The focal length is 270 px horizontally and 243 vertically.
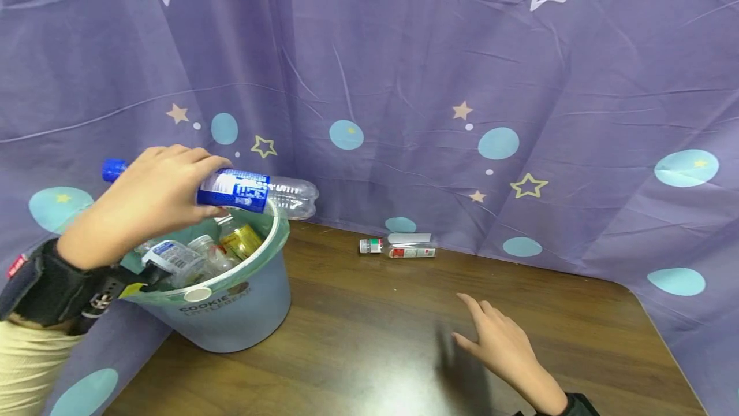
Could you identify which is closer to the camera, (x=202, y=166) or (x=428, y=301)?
(x=202, y=166)

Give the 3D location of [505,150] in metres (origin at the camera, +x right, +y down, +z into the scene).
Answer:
(0.276, -0.125, 0.527)

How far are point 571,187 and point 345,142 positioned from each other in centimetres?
46.2

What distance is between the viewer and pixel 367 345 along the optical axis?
54.9cm

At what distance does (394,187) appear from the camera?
64.8cm

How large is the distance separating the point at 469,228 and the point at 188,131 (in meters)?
0.663

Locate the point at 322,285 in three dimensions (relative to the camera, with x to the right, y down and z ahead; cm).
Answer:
(-9.9, 20.8, 65.3)

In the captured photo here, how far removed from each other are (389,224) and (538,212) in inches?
13.70

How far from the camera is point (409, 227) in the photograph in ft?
2.391

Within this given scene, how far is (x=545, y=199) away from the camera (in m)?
0.568

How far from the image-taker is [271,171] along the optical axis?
2.406 feet

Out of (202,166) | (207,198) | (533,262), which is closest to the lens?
(202,166)

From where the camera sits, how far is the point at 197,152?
0.998 feet

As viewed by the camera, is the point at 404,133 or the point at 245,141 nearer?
the point at 404,133

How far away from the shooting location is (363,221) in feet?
2.510

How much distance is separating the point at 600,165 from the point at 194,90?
29.16 inches

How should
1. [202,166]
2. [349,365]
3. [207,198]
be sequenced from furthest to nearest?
[349,365]
[207,198]
[202,166]

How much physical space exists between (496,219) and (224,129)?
2.119ft

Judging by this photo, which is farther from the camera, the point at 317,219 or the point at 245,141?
the point at 317,219

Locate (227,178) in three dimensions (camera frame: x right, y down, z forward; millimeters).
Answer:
(-162, -39, 323)

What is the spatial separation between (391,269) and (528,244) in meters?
0.342

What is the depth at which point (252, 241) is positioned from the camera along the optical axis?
1.789 feet

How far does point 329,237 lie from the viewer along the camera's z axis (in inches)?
31.02
